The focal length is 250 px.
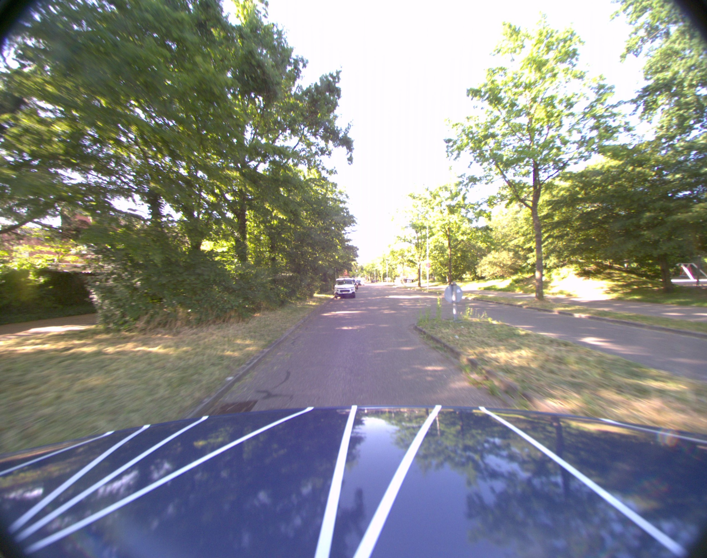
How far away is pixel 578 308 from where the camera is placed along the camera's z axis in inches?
465

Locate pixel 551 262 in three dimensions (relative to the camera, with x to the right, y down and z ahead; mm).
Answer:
(14635, -1451, 18444)

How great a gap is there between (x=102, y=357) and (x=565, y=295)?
77.2 ft

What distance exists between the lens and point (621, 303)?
13.2 m

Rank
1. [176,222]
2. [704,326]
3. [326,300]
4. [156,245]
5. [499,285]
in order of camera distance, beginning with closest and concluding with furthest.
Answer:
[156,245]
[176,222]
[704,326]
[326,300]
[499,285]

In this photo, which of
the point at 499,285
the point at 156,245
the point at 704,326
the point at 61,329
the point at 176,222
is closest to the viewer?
the point at 156,245

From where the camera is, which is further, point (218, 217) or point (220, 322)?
point (220, 322)

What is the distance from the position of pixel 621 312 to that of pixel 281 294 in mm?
15268

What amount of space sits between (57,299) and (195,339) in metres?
12.1

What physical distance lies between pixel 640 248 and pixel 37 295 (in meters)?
26.6

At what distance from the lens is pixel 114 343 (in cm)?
612

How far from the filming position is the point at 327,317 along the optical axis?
11.4 metres

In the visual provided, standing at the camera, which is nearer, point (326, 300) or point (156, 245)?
point (156, 245)

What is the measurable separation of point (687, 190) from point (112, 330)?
24169 millimetres

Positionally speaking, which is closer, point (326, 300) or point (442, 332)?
point (442, 332)

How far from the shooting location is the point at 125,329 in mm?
6487

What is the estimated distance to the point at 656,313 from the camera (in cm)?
1013

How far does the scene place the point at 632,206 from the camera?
38.0 ft

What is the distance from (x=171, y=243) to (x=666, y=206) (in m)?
19.0

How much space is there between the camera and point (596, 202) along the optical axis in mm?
12688

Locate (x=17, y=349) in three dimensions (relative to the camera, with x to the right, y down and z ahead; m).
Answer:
(-7.91, 1.60, 5.81)

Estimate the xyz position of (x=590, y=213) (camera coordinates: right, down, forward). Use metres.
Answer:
(12.70, -3.68, 13.41)

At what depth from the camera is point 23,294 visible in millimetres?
9802
